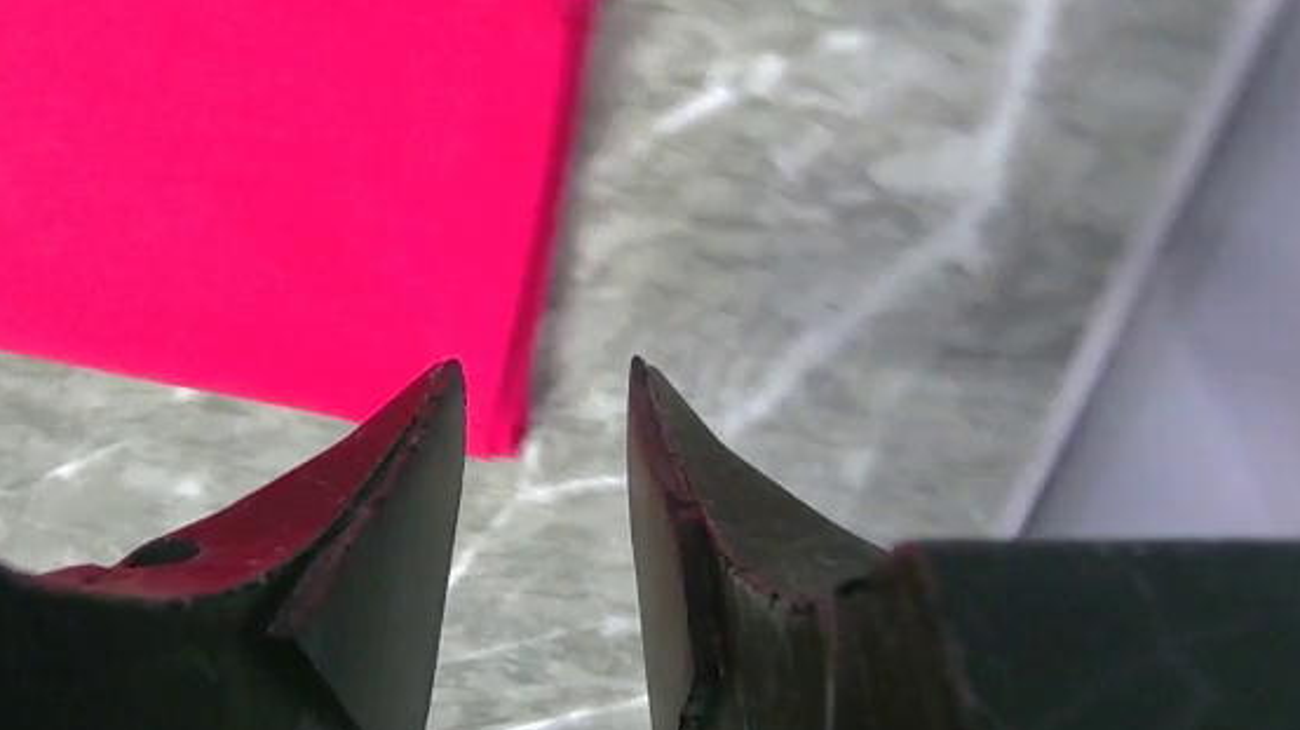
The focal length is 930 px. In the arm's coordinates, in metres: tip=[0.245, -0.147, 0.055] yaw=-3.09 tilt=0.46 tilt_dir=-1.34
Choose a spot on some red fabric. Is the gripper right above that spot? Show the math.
Red fabric: pixel (146, 123)
Where the gripper would land: (571, 267)
Offset right in the picture ~ -0.084 m
Offset up in the picture ~ 0.030 m
Picture right, in the arm's axes = (cos(yaw), sin(yaw)) = (cos(-3.09), sin(-3.09)) = (-0.999, -0.052)
Picture up, in the arm's axes = (-sin(yaw), cos(yaw)) = (0.052, -0.999)
Move = offset right * picture right + offset up * picture up = -0.084 * (-0.999, -0.052) + 0.030 * (0.052, -0.999) = (0.085, -0.026) m
Target = tip + move = (0.245, -0.147) + (0.085, -0.026) = (0.330, -0.173) m
Distance to move = sqrt(0.085**2 + (-0.026)**2) = 0.089 m
Lined up (within 0.02 m)? 0.089 >= 0.02, so no
